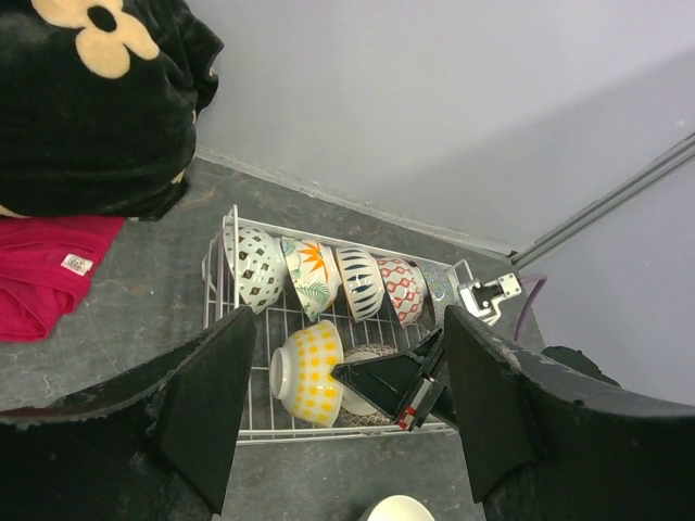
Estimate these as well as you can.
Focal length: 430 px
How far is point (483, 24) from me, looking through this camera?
0.569 m from the camera.
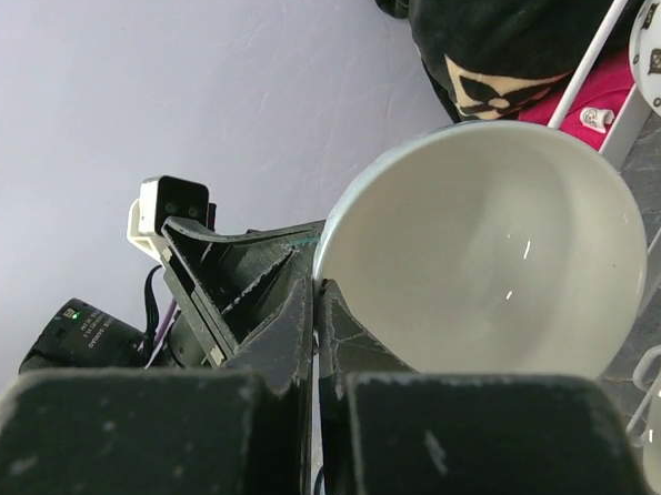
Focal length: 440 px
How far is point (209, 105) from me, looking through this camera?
0.586 m from the camera.
